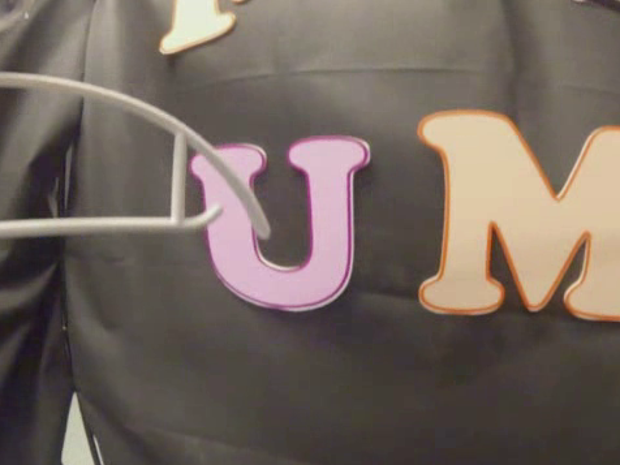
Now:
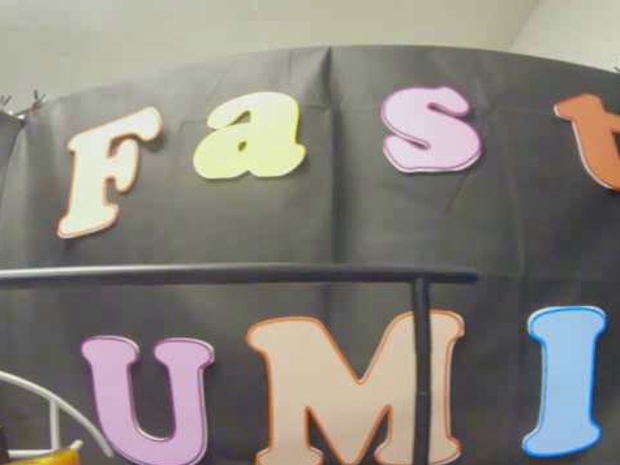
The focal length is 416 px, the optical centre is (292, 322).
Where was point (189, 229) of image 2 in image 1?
[330, 29]
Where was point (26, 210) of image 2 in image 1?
[118, 41]
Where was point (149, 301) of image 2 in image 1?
[282, 102]
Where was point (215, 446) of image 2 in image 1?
[361, 276]
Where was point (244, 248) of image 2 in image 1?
[403, 44]
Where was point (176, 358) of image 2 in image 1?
[319, 161]
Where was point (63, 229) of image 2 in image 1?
[166, 46]
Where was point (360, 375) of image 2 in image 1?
[557, 190]
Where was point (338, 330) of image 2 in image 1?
[528, 135]
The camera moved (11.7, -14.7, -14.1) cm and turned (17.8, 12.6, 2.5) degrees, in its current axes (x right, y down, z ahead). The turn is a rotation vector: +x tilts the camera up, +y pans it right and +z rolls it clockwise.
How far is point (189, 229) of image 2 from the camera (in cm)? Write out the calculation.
Same point in image 1: (330, 29)
Lens distortion: too large to triangulate
Depth by eye ~ 79.6 cm
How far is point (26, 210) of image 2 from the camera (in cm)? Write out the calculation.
Same point in image 1: (118, 41)
Lens distortion: too large to triangulate
Depth by eye ~ 91.3 cm
